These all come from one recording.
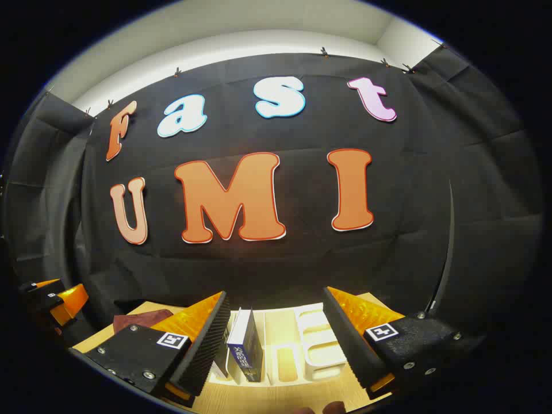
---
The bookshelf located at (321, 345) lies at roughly 29.2 centimetres from the camera.
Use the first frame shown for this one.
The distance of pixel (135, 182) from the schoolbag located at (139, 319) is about 61.5 centimetres.
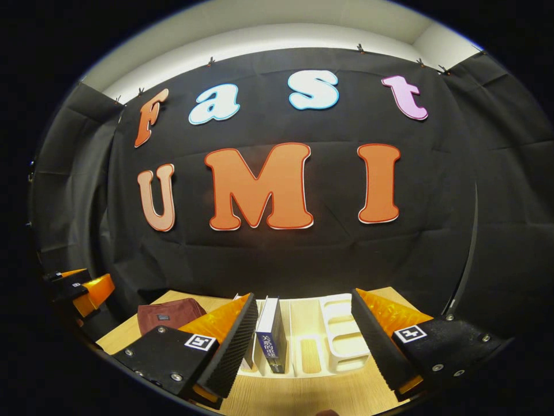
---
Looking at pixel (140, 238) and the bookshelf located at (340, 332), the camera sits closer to the bookshelf located at (340, 332).
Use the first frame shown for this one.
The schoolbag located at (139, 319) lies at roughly 38.9 centimetres from the camera.
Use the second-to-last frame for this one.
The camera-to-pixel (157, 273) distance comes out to 64.9 centimetres.
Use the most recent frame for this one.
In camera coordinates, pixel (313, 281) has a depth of 67.6 centimetres.
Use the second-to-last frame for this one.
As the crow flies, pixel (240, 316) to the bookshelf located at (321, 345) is 20.7 centimetres.
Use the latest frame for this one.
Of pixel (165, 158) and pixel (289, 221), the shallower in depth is pixel (289, 221).
